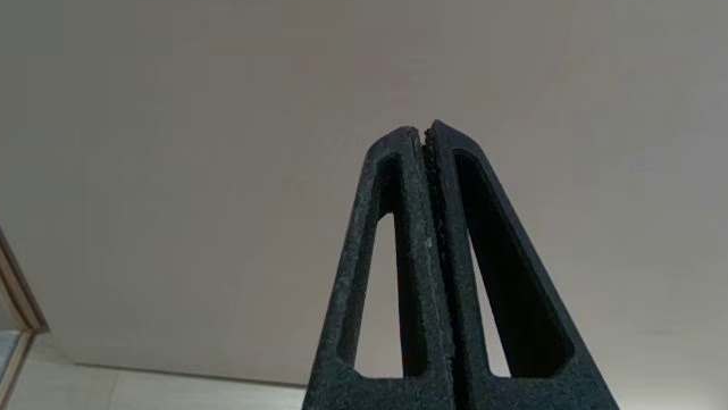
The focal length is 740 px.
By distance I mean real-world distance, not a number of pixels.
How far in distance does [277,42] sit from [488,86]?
17.6cm

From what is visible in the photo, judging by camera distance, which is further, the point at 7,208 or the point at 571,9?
the point at 7,208

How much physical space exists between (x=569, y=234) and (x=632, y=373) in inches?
9.35

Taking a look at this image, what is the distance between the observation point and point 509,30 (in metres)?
0.57

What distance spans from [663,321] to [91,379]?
2.260 feet

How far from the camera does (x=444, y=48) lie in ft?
1.91

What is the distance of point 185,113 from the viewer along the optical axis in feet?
2.15

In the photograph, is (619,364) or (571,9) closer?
(571,9)

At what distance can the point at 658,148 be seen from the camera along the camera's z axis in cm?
62.6

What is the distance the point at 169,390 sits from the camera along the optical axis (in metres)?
0.93

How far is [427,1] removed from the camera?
1.828 ft

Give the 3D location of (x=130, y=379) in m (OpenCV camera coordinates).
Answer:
(-0.297, 0.223, 0.939)

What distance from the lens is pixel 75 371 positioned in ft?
3.11

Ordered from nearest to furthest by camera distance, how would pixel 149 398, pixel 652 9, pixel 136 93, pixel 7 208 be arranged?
pixel 652 9 < pixel 136 93 < pixel 7 208 < pixel 149 398

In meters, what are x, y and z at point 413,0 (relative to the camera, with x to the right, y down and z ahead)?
(0.038, -0.156, 0.558)

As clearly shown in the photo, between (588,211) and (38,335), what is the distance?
0.73 m

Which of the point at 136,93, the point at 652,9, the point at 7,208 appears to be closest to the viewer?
the point at 652,9

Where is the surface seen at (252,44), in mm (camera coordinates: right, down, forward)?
(-91, -131, 600)

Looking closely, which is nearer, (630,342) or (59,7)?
(59,7)

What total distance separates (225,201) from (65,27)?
8.55 inches

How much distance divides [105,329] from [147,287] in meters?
0.12

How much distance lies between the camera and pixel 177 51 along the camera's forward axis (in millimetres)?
612

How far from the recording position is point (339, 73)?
61.0 cm
